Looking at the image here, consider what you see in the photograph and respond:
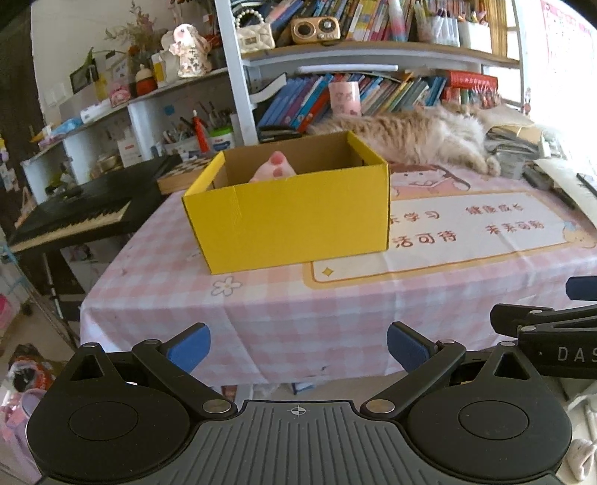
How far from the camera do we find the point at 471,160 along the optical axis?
21.43 inches

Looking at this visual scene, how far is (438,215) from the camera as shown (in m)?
0.400

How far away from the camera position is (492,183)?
481 millimetres

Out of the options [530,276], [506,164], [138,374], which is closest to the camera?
[138,374]

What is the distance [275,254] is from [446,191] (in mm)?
354

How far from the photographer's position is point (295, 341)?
33.8cm

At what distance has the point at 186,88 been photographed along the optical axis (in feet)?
2.896

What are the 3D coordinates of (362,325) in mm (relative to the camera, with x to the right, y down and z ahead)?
(73, 80, 316)

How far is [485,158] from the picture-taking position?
0.528 metres

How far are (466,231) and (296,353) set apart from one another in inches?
11.81

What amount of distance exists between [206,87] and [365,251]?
93.2 centimetres

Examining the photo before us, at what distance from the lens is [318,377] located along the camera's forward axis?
0.390 meters

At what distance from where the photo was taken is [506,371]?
7.1 centimetres

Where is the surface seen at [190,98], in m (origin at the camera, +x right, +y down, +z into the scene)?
(-0.426, -0.617, 0.899)

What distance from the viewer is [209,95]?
88.2 centimetres

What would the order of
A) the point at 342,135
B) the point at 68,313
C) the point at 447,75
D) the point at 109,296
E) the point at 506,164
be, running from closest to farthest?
the point at 109,296 → the point at 342,135 → the point at 506,164 → the point at 447,75 → the point at 68,313

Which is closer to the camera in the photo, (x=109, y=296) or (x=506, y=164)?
(x=109, y=296)

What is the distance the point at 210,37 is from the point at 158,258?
0.699m

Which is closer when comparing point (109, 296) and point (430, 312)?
point (430, 312)

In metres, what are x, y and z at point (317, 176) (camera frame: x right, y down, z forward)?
(0.018, -0.084, 0.282)

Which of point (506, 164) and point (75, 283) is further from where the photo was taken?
point (75, 283)

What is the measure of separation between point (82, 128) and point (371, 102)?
1075 mm

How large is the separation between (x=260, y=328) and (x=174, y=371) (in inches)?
10.15
